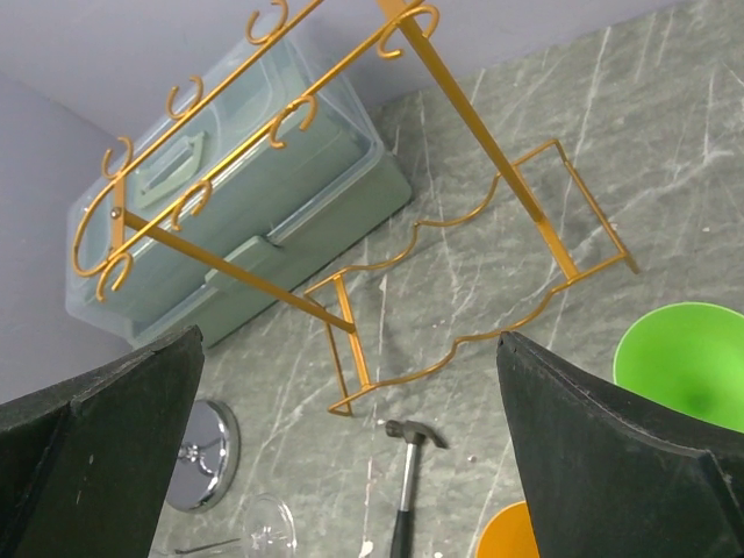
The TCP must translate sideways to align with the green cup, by 23.1 cm to the right.
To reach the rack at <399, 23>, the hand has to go right.
